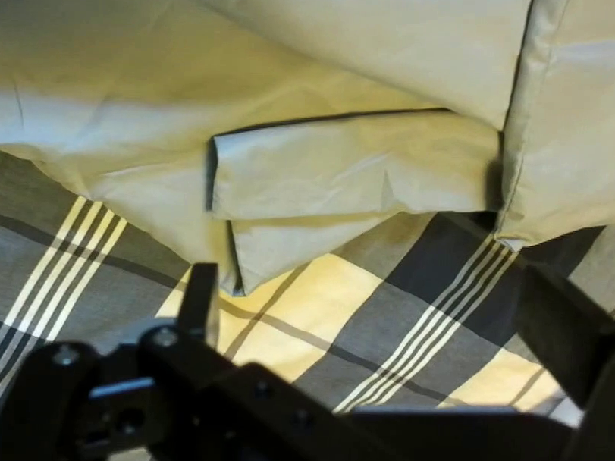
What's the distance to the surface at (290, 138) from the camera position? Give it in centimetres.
Roughly 37.8 cm.
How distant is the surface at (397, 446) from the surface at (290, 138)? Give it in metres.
That's roughly 0.305 m.
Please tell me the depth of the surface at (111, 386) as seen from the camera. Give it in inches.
4.2 in from the camera.
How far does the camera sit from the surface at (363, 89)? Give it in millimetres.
384 mm or so.
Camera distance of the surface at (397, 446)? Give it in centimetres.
9.0 cm, roughly.
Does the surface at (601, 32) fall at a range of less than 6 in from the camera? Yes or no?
no
